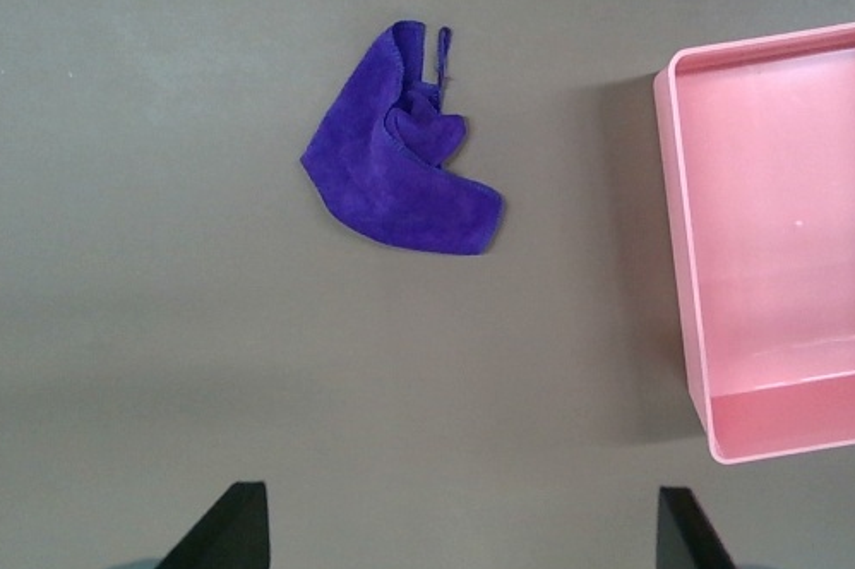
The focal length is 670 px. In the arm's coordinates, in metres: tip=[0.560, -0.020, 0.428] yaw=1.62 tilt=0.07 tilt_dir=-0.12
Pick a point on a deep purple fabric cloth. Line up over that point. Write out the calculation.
Deep purple fabric cloth: pixel (377, 153)
Spot straight below the gripper: (502, 235)
Error right in the image ≈ -0.096 m
Error up in the image ≈ 0.074 m
Image right, in the arm's axes = (cos(yaw), sin(yaw)) = (cos(1.62), sin(1.62)) = (-0.049, 0.999)
Image up, in the arm's axes = (-sin(yaw), cos(yaw)) = (-0.999, -0.049)
Move = error right × image right + error up × image up = -0.096 × (-0.049, 0.999) + 0.074 × (-0.999, -0.049) = (-0.069, -0.100) m
Goal = tip + move = (0.560, -0.020) + (-0.069, -0.100) = (0.491, -0.120) m
Distance to move = √((-0.069)² + (-0.100)²) = 0.121 m
Lined up to begin with (within 0.02 m)? 0.121 ≥ 0.02, so no
